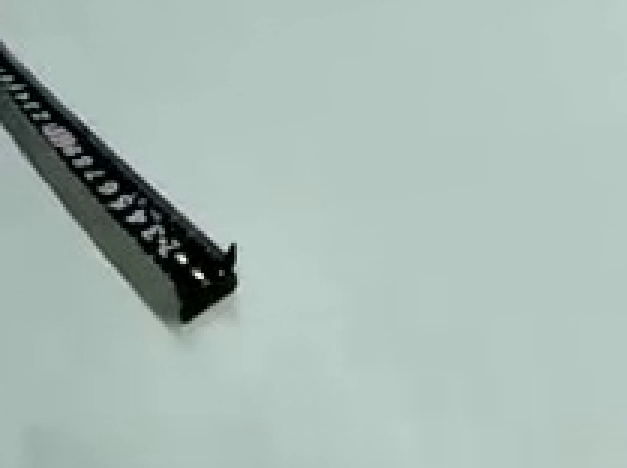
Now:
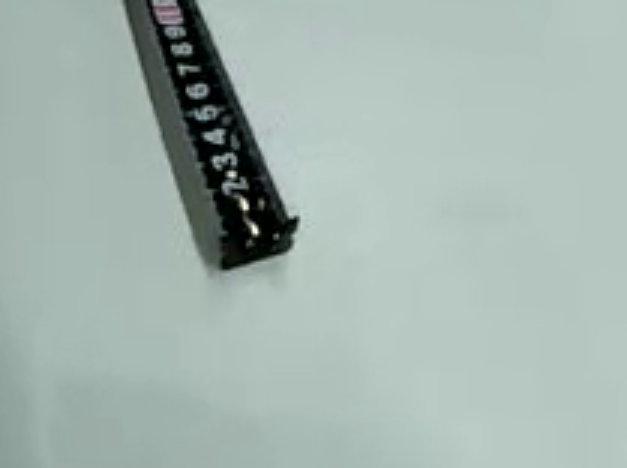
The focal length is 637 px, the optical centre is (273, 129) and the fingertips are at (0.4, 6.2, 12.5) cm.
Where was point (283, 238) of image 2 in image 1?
[226, 274]
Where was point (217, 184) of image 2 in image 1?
[154, 251]
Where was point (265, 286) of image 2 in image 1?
[224, 327]
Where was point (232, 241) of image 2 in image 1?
[185, 294]
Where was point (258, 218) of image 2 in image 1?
[199, 265]
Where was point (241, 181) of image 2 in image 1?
[173, 242]
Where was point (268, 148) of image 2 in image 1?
[184, 217]
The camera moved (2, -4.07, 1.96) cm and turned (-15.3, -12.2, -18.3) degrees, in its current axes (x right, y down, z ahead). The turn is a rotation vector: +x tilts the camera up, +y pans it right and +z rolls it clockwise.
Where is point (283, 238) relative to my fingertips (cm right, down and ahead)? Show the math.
In image 1: (226, 274)
Lens distortion: small
With the camera's turn undone = (226, 274) rotated by (15.3, 12.2, 18.3) degrees = (345, 104)
Parallax in y = 104 − 238 = -134 px
Pixels from centre = 104 − 129 = -25 px
Depth = (focal length × move down − pixels from centre × move ahead) / parallax = (637 × (-4.07) − (-25) × 1.96) / (-134) = (-2592.59 − (-49)) / (-134) = -2543.59 / (-134) = 19.0 cm
Right of the camera = (x − centre x) × depth / focal length = (283 − 273) × 19.0 / 637 = 0.3 cm
Down from the camera = (y − centre y) × depth / focal length = (238 − 129) × 19.0 / 637 = 3.3 cm
From the fingertips = (right, down, depth) − fingertips = (0.3, 3.3, 19.0) − (0.4, 6.2, 12.5) = (-0.1, -2.9, 6.5) cm
Between the fingers? no
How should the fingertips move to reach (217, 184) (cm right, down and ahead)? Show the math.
In image 1: (154, 251)
Lens distortion: small
With the camera's turn undone = (154, 251) rotated by (15.3, 12.2, 18.3) degrees = (286, 60)
Parallax in y = 60 − 184 = -124 px
Pixels from centre = 60 − 129 = -69 px
Depth = (focal length × move down − pixels from centre × move ahead) / parallax = (637 × (-4.07) − (-69) × 1.96) / (-124) = (-2592.59 − (-135.24)) / (-124) = -2457.35 / (-124) = 19.8 cm
Right of the camera = (x − centre x) × depth / focal length = (217 − 273) × 19.8 / 637 = -1.7 cm
Down from the camera = (y − centre y) × depth / focal length = (184 − 129) × 19.8 / 637 = 1.7 cm
From the fingertips = (right, down, depth) − fingertips = (-1.7, 1.7, 19.8) − (0.4, 6.2, 12.5) = (-2.1, -4.5, 7.3) cm
Between the fingers? no
